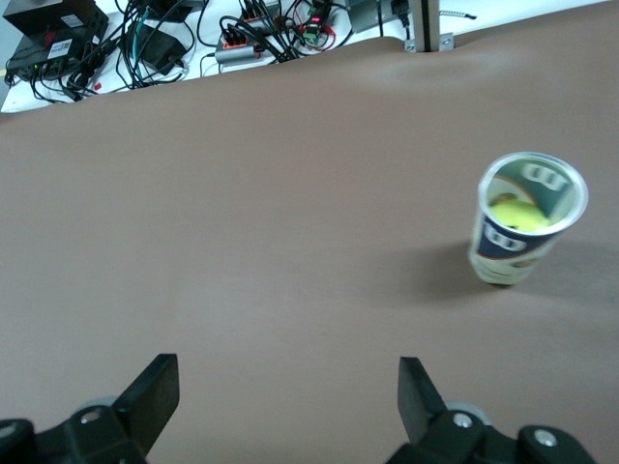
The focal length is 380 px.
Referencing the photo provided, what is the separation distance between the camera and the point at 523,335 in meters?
0.454

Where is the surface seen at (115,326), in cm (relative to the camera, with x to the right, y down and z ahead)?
(-35.0, 16.1, 66.2)

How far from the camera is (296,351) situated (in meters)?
0.540

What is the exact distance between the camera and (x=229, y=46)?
780 millimetres

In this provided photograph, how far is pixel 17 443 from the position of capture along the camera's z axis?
94mm

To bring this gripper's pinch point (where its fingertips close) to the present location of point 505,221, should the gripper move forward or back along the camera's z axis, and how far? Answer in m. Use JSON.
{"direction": "forward", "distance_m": 0.176}

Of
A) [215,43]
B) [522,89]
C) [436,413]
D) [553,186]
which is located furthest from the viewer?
[215,43]

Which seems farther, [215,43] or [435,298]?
[215,43]

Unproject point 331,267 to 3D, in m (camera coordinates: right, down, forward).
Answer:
(0.028, 0.047, 0.566)

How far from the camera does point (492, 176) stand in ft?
1.062

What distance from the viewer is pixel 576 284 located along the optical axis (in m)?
0.453

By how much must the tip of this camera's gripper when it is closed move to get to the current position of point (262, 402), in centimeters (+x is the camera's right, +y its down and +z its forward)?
(-6.1, 17.5, 36.6)

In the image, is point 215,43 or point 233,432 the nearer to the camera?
point 233,432

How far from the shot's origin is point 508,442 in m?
0.103

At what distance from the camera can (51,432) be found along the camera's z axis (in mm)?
105

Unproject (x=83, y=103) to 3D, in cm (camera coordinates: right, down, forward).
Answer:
(-56.7, -32.7, 92.0)

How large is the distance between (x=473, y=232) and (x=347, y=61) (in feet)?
1.274

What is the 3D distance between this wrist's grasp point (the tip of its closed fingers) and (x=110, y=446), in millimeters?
87

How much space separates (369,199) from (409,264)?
120mm

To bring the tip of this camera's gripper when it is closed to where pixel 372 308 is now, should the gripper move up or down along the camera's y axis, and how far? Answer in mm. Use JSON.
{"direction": "down", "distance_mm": 40}

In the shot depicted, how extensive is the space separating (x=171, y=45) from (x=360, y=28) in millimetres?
440

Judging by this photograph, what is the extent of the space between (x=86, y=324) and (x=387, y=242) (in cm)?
56.4

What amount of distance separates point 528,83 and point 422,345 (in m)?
0.420

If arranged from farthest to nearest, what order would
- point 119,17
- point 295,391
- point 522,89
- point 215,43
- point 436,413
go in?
point 119,17 → point 215,43 → point 522,89 → point 295,391 → point 436,413

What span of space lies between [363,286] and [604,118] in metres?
0.401

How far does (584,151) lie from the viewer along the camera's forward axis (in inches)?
19.70

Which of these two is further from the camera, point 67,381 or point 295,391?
point 67,381
